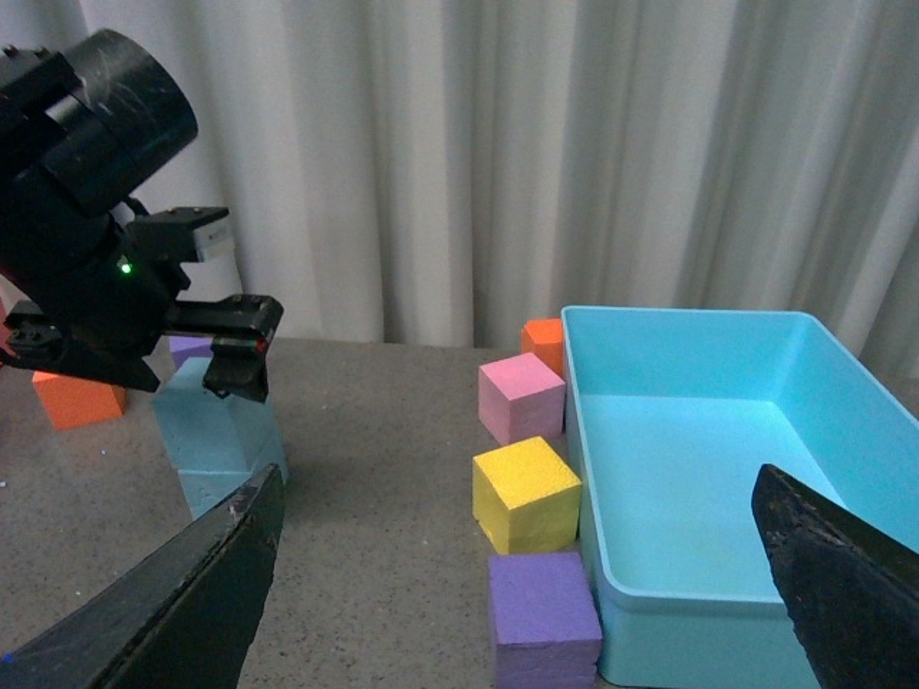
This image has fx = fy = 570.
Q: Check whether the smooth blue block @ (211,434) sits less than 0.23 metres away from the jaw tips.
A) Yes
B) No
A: B) No
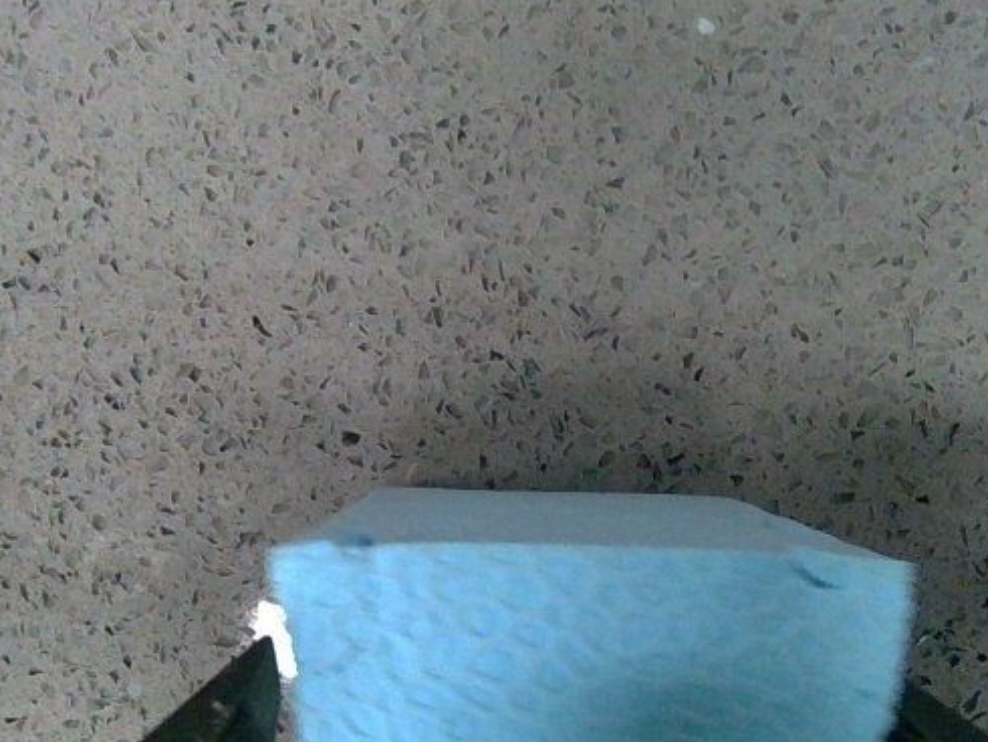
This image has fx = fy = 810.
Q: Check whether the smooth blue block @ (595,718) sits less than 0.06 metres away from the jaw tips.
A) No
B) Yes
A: B) Yes
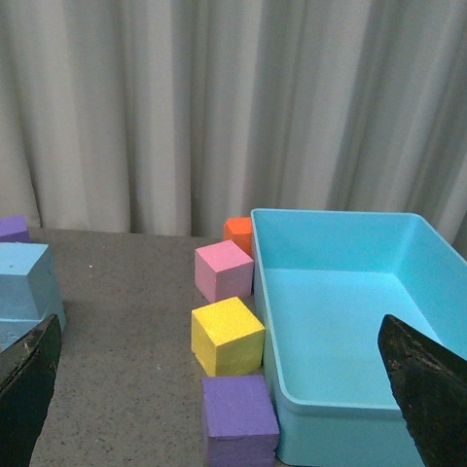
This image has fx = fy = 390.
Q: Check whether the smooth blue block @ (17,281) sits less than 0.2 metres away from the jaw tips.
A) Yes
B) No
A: B) No
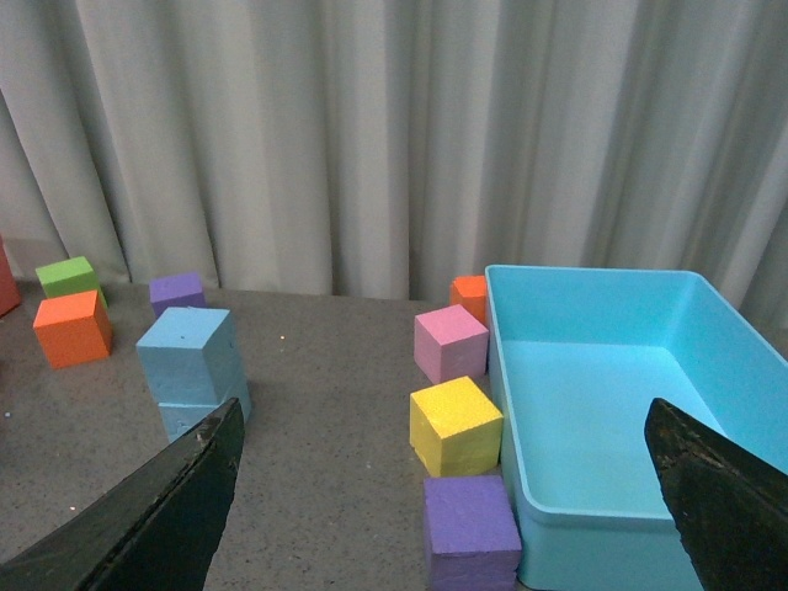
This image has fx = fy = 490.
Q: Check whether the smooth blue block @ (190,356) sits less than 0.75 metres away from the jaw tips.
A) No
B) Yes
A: B) Yes
